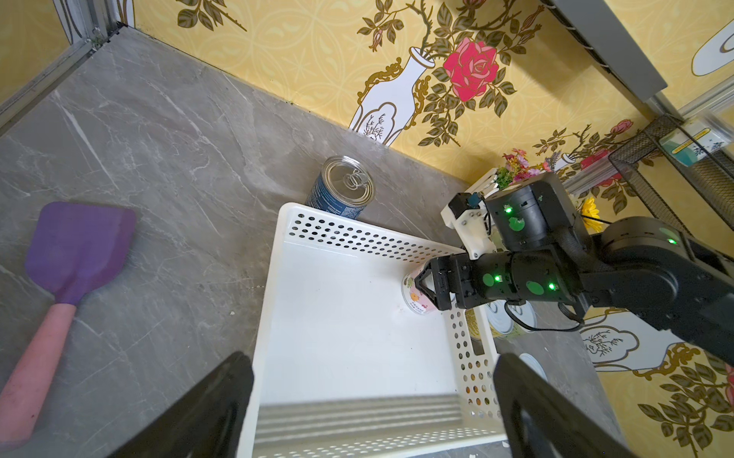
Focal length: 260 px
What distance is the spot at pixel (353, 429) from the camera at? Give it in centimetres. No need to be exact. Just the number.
32
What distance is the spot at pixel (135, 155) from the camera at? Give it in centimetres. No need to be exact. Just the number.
35
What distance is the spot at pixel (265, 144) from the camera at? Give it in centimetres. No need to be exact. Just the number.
47
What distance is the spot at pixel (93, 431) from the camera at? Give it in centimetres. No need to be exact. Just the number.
22
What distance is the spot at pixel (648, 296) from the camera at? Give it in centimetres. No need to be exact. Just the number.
19
